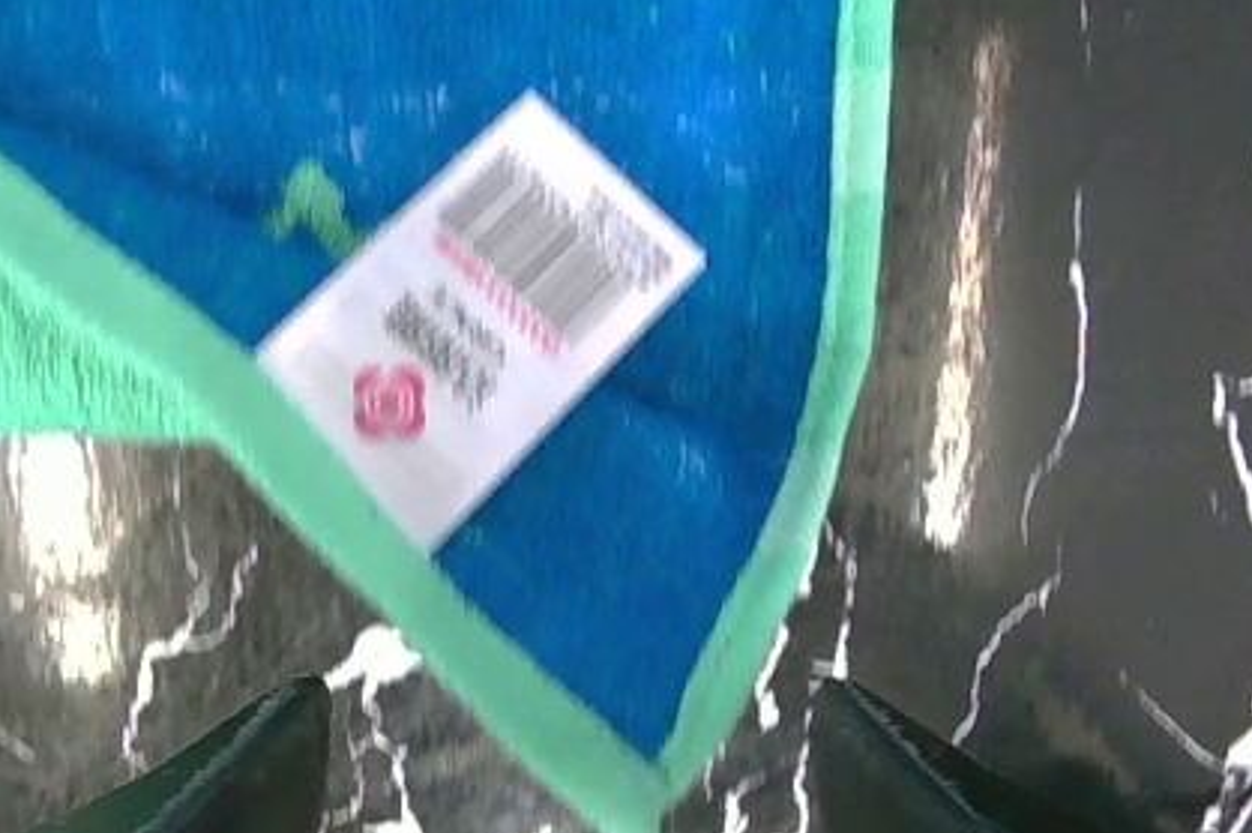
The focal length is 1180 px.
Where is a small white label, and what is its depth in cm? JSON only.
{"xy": [525, 268], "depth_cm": 14.9}
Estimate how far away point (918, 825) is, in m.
0.105
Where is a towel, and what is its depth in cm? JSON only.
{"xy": [7, 118], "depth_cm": 14.3}
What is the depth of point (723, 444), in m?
0.159
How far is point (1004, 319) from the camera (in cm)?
17.1
